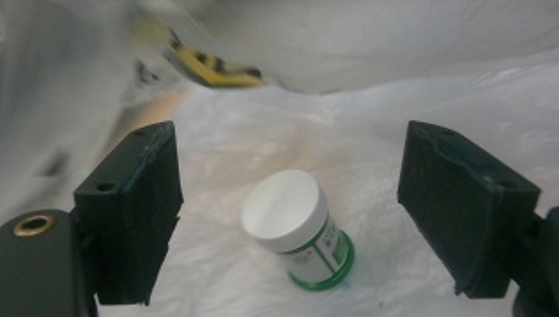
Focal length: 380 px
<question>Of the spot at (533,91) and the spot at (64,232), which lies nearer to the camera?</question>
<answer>spot at (64,232)</answer>
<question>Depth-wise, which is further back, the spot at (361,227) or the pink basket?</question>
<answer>not in this picture</answer>
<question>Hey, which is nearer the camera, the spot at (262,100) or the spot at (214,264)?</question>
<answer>spot at (214,264)</answer>
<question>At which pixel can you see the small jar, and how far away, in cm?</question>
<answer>(298,229), 17 cm</answer>
